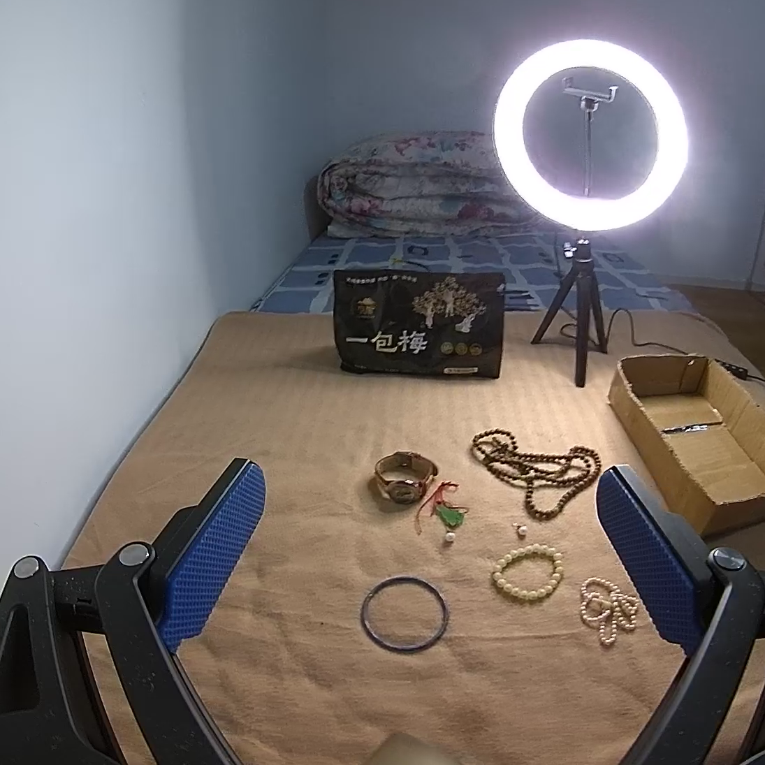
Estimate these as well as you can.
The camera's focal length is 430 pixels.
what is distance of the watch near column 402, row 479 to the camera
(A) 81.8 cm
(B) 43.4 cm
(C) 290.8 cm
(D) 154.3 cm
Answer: (B)
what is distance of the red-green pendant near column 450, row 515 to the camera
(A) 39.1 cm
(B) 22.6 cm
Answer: (A)
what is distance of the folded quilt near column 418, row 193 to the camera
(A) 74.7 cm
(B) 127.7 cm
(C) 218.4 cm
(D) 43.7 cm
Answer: (B)
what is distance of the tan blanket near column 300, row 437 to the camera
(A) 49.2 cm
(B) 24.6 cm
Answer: (A)
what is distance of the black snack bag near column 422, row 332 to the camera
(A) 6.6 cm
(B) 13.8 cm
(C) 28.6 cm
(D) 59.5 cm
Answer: (D)
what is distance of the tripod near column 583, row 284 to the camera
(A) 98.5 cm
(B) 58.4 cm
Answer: (B)
